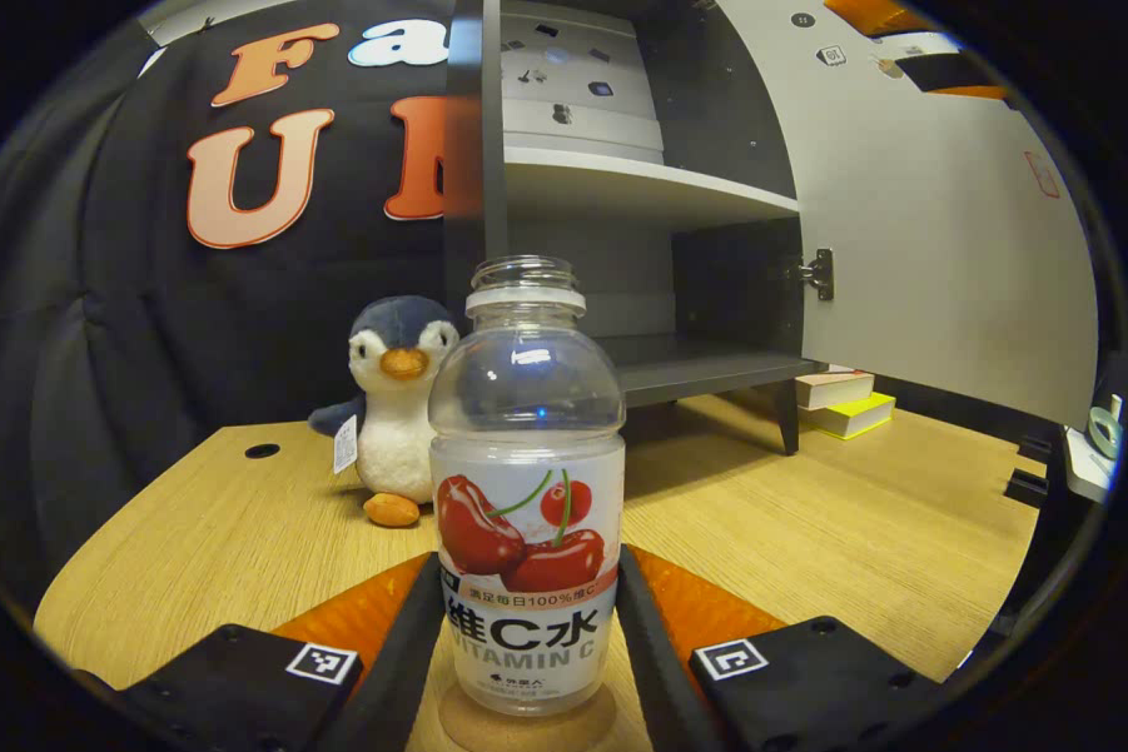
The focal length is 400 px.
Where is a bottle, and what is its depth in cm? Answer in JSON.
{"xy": [527, 508], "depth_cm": 10.3}
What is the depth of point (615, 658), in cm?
16.8
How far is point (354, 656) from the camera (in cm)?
6.7
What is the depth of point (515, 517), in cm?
10.3
